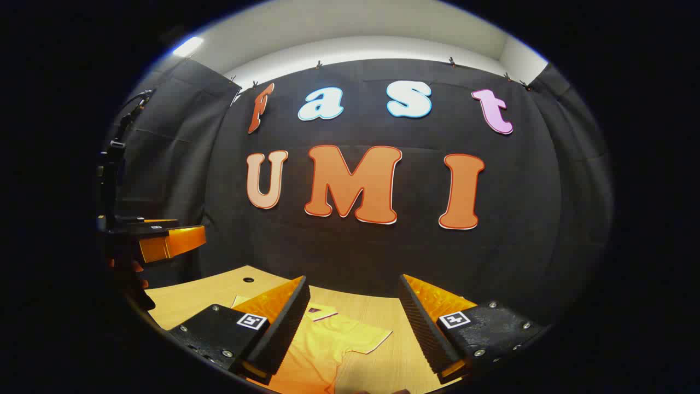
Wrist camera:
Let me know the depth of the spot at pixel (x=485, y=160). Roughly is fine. About 0.49 meters
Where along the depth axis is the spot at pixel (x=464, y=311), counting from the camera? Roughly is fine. About 0.06 meters
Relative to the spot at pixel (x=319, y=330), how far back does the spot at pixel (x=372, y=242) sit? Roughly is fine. About 0.26 meters
